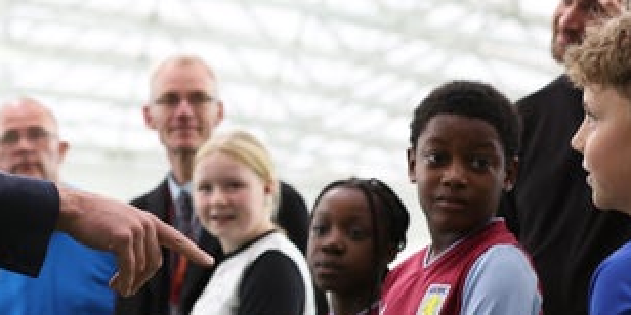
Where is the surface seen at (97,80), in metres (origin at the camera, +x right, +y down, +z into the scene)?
(-3.58, -1.27, 26.46)

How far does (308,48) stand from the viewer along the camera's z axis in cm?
2263

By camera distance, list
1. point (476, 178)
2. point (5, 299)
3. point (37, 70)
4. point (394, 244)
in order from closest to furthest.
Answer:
point (476, 178)
point (394, 244)
point (5, 299)
point (37, 70)

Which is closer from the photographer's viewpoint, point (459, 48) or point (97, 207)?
point (97, 207)

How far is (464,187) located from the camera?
3.08 m

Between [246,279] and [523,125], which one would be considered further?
[246,279]

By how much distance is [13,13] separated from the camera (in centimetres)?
2206

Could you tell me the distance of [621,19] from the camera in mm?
2394

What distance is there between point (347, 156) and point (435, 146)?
25549 millimetres

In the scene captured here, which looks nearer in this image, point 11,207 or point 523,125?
point 11,207

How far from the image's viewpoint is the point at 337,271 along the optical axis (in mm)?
3701

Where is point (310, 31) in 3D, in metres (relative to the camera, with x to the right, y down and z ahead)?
(-0.08, -1.84, 23.76)

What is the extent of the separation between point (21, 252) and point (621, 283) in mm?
785

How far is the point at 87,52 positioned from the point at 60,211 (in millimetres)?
22373

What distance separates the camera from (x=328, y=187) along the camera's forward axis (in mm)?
3867

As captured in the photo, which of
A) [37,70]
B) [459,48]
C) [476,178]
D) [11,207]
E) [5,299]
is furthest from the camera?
[37,70]

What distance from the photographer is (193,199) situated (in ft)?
15.1

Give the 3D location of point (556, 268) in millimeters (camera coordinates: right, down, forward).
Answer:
(478, 223, 3270)

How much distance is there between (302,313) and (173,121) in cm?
98

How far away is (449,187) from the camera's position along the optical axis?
308cm

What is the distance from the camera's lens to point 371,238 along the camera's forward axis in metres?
3.77

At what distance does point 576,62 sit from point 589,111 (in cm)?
8

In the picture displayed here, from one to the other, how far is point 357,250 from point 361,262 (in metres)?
0.03
